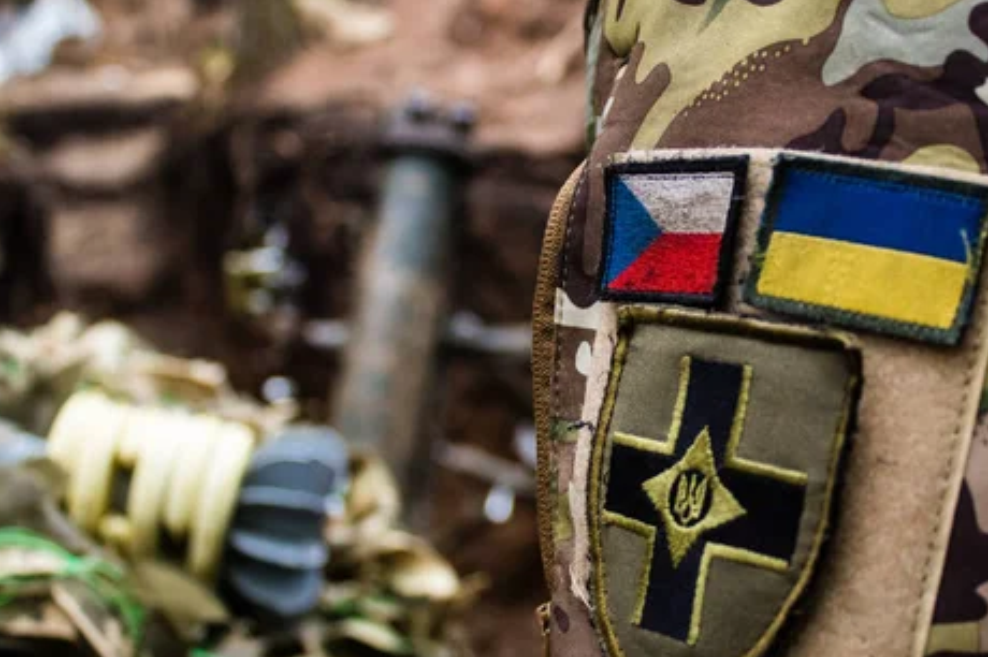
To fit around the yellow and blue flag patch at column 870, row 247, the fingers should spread 48 millimeters.
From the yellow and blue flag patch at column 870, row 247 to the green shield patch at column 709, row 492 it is 65 millimeters.
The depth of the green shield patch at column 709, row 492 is 389 millimeters.
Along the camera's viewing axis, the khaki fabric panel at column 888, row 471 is 380 millimeters out.
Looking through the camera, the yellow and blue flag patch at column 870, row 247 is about 380 millimeters away.
